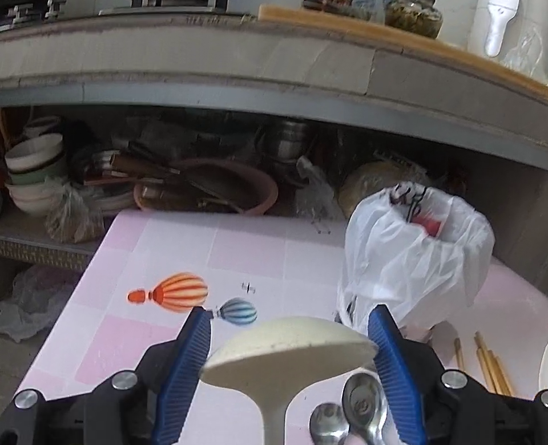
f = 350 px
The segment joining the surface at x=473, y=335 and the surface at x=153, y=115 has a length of 82.3 centimetres.
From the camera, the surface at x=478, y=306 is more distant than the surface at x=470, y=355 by 7.8 centimetres.
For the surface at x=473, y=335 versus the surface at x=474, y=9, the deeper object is the surface at x=474, y=9.
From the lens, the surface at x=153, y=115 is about 82.0 centimetres away.
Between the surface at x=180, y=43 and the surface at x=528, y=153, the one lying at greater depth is the surface at x=528, y=153.
